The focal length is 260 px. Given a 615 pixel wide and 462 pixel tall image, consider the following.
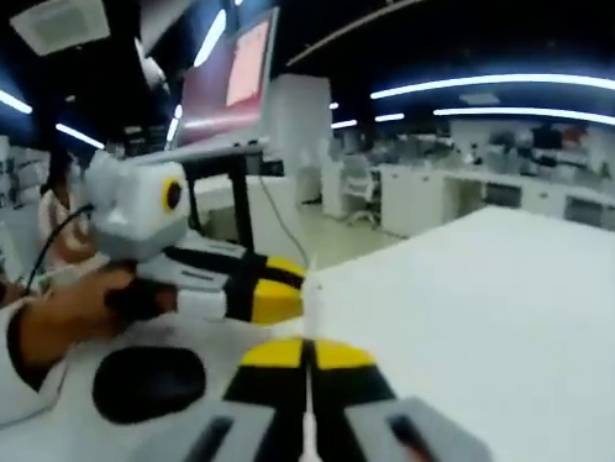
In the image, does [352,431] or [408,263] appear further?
[408,263]

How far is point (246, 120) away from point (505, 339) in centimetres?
43.5

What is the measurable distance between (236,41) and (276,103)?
402.5cm

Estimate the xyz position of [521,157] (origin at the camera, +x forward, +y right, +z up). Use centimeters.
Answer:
(328.6, 380.0, 128.5)

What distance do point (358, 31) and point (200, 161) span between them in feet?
12.727

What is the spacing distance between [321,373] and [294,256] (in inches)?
77.16

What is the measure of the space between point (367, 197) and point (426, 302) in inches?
114.71

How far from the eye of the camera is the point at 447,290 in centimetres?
28.7

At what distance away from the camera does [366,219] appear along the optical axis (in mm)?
3524

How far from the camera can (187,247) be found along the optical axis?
197mm

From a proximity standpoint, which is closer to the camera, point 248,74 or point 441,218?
point 248,74

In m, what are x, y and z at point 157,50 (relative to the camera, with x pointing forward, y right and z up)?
(0.487, -0.412, 0.490)

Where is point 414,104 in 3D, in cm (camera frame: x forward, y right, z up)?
(475.8, 229.4, 271.7)

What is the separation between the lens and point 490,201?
235.0 centimetres

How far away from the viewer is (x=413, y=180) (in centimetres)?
241.9

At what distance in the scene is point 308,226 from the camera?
337.6cm

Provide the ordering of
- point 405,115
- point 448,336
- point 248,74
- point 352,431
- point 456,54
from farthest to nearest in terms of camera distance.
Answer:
1. point 405,115
2. point 456,54
3. point 248,74
4. point 448,336
5. point 352,431

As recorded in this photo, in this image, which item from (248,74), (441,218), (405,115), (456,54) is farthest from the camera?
(405,115)

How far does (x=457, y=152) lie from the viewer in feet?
14.102

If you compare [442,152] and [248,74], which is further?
[442,152]

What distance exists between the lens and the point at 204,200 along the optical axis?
5.094 ft

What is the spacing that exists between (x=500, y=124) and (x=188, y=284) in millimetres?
5515

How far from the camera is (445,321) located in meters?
0.229
